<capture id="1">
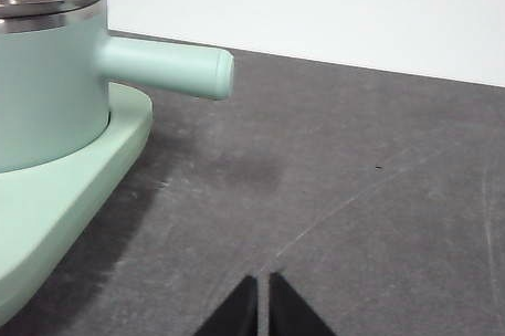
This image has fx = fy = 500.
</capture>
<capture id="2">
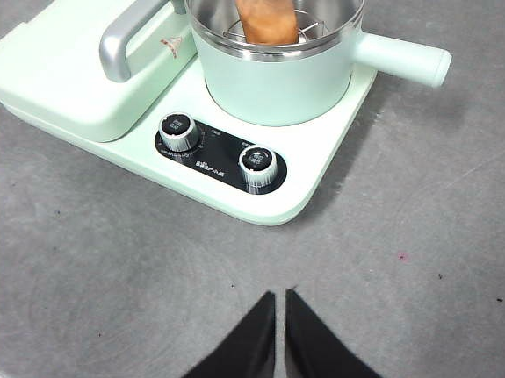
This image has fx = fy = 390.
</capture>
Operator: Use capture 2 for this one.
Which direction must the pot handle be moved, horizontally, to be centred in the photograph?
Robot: Left
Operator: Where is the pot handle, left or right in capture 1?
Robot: Left
